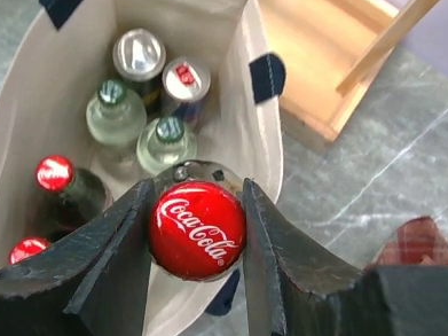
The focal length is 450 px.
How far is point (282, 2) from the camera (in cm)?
68.3
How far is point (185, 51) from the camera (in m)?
0.502
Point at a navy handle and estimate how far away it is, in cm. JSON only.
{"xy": [266, 76], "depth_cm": 35.8}
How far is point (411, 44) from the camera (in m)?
0.686
